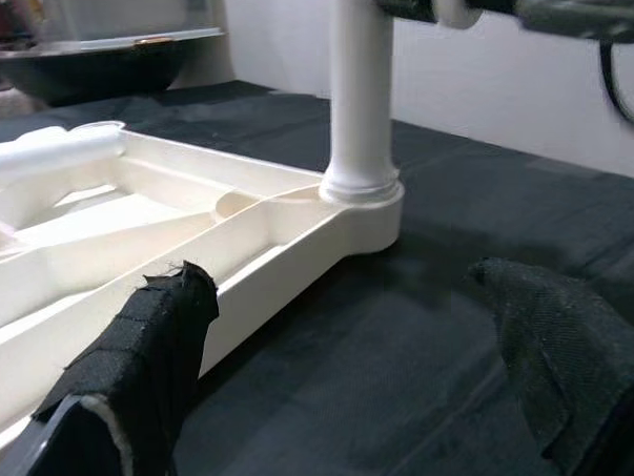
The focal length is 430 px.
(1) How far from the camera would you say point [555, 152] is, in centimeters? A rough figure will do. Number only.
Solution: 47
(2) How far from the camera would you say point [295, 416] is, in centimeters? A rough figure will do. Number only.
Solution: 18
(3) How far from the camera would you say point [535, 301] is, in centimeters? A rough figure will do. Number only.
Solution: 8
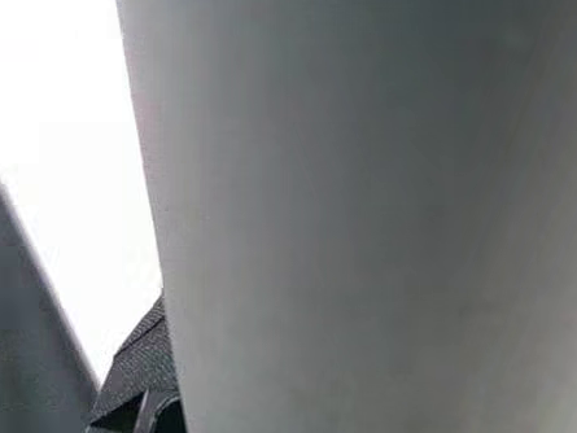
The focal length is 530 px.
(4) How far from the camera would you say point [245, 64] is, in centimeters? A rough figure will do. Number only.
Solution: 4
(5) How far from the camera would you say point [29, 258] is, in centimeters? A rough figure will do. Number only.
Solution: 37
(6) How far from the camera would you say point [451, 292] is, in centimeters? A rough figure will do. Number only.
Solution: 4
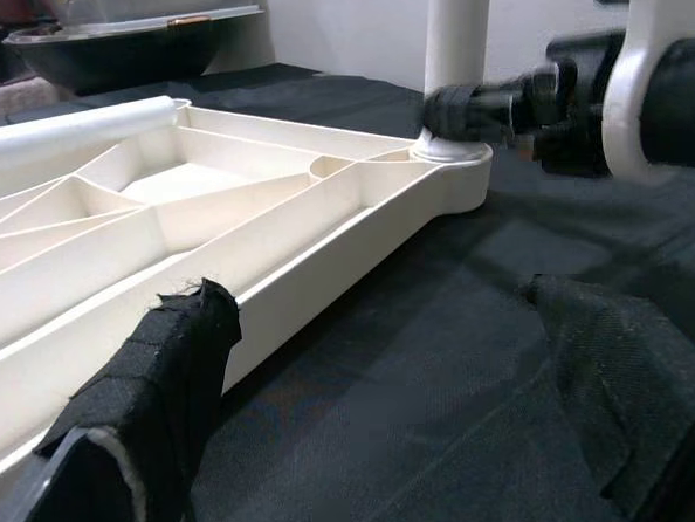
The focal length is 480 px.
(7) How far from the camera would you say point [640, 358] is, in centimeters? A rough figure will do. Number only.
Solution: 7
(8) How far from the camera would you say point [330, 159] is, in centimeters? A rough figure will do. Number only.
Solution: 33
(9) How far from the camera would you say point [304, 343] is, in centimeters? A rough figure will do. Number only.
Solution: 22
